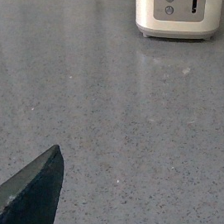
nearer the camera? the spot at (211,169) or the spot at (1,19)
the spot at (211,169)
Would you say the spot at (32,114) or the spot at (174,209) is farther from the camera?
the spot at (32,114)
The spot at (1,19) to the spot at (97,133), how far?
about 423 millimeters
